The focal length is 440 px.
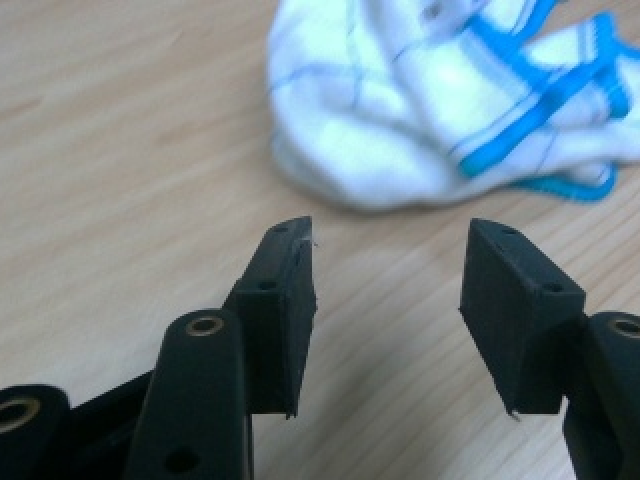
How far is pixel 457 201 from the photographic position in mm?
163

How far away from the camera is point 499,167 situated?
5.74 inches

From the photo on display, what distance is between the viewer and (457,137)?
5.45 inches

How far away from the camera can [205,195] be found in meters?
0.170

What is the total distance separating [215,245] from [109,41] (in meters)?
0.136

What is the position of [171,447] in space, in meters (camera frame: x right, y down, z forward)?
(-0.017, 0.024, 0.050)

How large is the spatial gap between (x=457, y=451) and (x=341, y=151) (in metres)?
0.098

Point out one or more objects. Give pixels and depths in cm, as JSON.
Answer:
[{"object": "cloth", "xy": [447, 99], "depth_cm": 13.9}]

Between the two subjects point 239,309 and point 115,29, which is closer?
point 239,309

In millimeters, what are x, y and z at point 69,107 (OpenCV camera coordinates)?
(-111, -59, 199)

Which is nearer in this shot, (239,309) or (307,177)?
(239,309)

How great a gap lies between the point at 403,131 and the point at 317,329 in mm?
72

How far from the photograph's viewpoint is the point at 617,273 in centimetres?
14.5

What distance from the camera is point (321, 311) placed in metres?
0.144

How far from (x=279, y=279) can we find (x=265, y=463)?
71 mm

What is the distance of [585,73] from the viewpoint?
0.142 metres

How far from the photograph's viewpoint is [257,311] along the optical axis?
0.076 meters

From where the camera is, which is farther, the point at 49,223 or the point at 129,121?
the point at 129,121
